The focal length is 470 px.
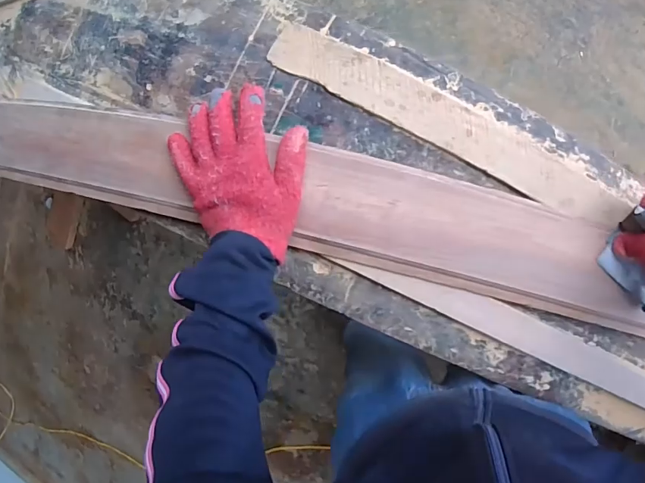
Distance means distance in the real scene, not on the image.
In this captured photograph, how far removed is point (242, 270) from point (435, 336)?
0.689ft

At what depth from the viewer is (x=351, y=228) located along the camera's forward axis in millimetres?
444

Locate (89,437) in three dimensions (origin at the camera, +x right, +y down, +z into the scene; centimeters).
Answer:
(-93.1, 67.5, 150.1)

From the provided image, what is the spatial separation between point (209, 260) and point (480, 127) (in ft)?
0.889

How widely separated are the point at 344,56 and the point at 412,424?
1.131ft

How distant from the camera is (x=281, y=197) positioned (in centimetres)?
41.5

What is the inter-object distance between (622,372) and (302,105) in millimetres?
454

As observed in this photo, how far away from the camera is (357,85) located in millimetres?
429

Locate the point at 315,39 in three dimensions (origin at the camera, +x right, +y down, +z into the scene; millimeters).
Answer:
(-16, -198, 432)

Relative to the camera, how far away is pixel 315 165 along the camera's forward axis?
16.96 inches

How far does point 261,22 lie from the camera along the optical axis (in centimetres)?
44.1

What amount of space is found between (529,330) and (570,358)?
6.2 cm

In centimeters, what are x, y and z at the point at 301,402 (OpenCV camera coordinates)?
(-7.4, 45.6, 129.5)

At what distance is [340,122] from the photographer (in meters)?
0.442

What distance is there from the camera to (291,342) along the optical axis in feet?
4.222

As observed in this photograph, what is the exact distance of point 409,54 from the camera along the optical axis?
0.421 meters

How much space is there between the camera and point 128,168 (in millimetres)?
477
